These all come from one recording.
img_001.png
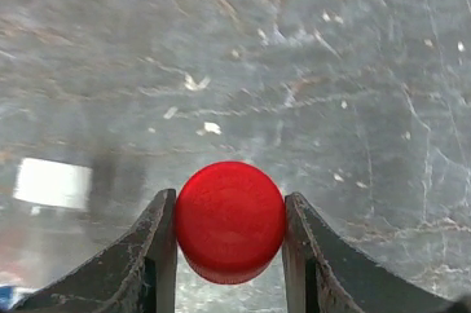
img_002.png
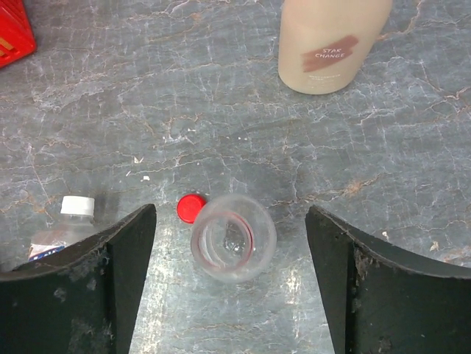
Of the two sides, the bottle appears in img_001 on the left.
